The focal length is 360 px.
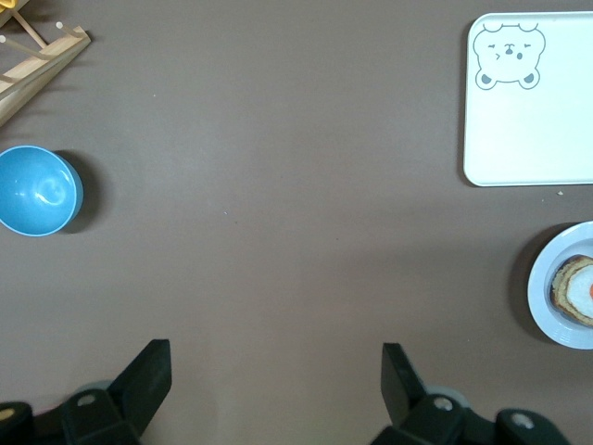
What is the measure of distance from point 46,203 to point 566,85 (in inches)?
34.01

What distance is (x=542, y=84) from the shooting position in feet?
1.886

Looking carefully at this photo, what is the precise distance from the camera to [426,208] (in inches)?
23.56

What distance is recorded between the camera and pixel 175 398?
63.0 cm

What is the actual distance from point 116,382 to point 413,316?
1.892 ft

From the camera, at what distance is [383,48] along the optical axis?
22.26 inches

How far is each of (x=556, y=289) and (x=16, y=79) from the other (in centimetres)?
92.6

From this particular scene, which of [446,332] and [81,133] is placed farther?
[446,332]

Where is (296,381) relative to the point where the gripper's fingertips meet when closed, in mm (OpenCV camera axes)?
(6, 211, 467)

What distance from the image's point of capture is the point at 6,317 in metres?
0.606

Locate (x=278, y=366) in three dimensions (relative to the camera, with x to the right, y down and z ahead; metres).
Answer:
(-0.037, 0.245, 0.627)

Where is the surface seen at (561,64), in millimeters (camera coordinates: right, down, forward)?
(419, -260, 571)

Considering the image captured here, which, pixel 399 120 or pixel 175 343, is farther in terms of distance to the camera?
pixel 175 343

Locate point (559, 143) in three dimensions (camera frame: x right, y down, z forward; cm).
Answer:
(42.9, -13.7, 58.7)

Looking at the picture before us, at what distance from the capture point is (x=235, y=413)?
63.6cm

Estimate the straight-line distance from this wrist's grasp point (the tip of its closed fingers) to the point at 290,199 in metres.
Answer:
0.440

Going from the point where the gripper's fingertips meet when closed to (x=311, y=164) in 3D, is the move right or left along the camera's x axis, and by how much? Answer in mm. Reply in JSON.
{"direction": "right", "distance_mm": 30}

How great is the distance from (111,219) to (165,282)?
0.136 meters

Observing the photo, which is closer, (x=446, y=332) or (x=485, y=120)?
(x=485, y=120)

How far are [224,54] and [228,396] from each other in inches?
22.64

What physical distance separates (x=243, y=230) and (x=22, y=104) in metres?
0.398

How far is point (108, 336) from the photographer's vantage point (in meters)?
0.614

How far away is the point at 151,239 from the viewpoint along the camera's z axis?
1.950ft

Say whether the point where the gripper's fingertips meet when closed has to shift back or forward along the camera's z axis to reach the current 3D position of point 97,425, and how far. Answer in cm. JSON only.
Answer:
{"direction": "back", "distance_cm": 7.5}

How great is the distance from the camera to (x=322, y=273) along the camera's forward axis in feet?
1.994
